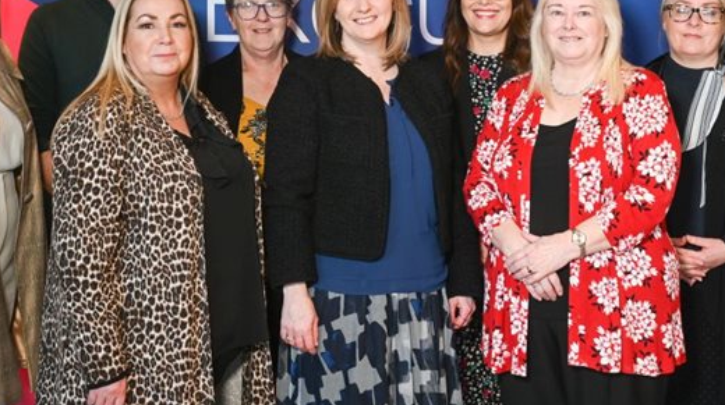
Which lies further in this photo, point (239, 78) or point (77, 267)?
point (239, 78)

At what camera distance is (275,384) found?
9.82 ft

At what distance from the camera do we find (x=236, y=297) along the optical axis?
2781 millimetres

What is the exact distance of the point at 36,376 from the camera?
2874mm

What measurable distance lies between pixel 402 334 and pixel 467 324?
0.38 metres

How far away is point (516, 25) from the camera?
3213mm

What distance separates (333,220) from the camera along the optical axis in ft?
9.23

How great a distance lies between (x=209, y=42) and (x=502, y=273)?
1481 millimetres

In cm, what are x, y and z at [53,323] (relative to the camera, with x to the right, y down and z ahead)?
(-74, 29, 268)

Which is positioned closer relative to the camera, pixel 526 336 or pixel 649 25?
pixel 526 336

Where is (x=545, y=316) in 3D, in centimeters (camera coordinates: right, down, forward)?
(45, 28, 271)

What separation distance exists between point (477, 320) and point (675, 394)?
24.3 inches

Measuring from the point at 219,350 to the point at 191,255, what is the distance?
0.29 meters

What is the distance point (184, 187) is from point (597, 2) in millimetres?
1104

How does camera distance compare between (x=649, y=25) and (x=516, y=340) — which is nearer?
(x=516, y=340)

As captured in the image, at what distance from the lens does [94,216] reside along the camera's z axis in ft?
8.29

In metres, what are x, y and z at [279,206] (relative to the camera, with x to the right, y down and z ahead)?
(-0.21, 0.01, 2.82)

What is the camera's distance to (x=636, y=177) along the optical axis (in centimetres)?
262

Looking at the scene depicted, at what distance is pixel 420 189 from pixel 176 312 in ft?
2.28

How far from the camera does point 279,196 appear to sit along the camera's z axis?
9.26ft

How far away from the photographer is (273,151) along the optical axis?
2.84m
